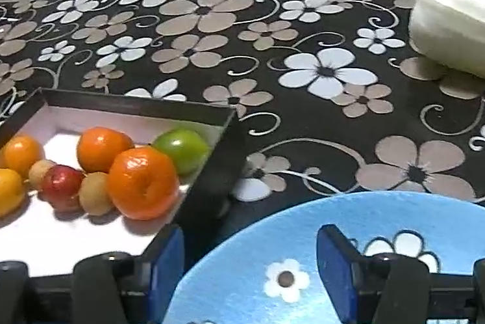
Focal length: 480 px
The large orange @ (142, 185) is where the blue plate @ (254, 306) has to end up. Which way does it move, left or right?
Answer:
Left.
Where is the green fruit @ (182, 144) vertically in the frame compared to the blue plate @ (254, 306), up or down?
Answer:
Up.
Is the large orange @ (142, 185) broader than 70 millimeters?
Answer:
Nope.
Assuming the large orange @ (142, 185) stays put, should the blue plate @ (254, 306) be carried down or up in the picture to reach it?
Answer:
Up.
